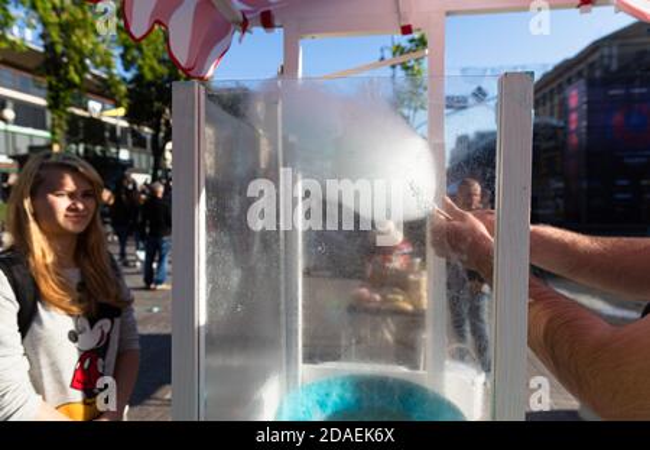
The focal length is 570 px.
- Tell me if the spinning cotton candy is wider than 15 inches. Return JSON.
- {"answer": false}
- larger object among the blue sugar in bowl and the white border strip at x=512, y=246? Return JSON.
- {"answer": "white border strip"}
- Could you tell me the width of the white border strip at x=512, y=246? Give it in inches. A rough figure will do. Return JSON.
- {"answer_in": 2}
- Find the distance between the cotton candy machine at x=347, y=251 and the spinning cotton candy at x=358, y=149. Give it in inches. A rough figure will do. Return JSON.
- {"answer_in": 8}
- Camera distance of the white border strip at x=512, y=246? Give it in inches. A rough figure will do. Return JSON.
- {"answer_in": 40}
